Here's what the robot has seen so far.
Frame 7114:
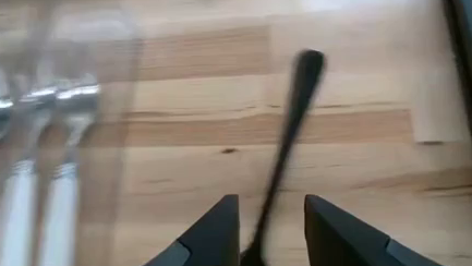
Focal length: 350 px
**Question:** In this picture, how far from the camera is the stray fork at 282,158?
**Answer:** It's about 7.2 in away.

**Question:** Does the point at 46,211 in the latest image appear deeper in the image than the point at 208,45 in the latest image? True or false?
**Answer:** False

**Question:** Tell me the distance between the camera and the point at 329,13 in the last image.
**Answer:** The camera is 8.4 in from the point at 329,13 in the last image.

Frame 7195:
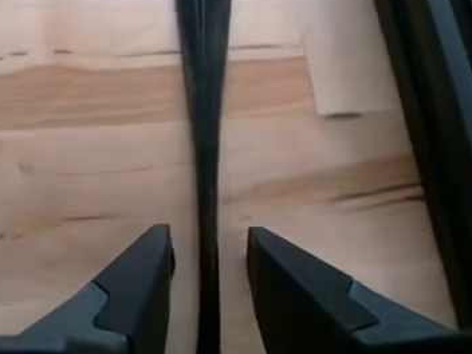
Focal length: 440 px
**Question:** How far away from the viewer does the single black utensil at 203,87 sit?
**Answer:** The single black utensil at 203,87 sits about 4.4 in away.

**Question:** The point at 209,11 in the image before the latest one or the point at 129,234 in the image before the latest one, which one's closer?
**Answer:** The point at 129,234 in the image before the latest one is closest.

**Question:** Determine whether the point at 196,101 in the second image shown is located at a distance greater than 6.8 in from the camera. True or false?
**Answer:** False

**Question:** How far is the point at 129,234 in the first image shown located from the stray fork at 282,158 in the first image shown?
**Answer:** Best guess: 3.4 in.

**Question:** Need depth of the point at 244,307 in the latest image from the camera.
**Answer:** 4.1 in.

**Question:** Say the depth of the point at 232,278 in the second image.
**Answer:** 4.1 in from the camera.

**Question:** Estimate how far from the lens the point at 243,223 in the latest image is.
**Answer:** Its depth is about 4.2 in.

